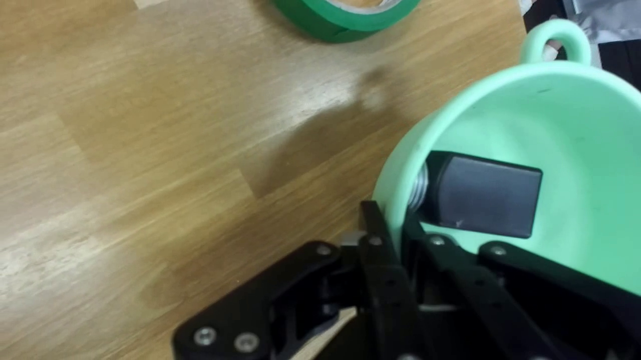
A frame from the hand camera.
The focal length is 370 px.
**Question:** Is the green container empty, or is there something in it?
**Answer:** It is not empty, as there is a dark object in it.

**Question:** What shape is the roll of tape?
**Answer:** The roll of tape is round, like a ring.

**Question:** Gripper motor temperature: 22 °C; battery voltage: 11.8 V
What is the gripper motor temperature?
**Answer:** The gripper motor temperature is 22 °C.

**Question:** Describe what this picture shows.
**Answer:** A black gripper is at a light green bowl with a dark object inside, on a wooden surface with a roll of green tape nearby.

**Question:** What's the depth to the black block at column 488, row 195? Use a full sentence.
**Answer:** The black block at column 488, row 195 lies at roughly 167 millimetres from the camera.

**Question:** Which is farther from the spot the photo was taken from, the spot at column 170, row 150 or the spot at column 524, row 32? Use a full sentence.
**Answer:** Given the spot at column 170, row 150 and the spot at column 524, row 32, the farther one from the lens is the spot at column 524, row 32.

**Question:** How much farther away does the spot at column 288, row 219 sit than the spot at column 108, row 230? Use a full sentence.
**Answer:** The additional distance from the camera to the spot at column 288, row 219, beyond the spot at column 108, row 230, is 35 millimetres.

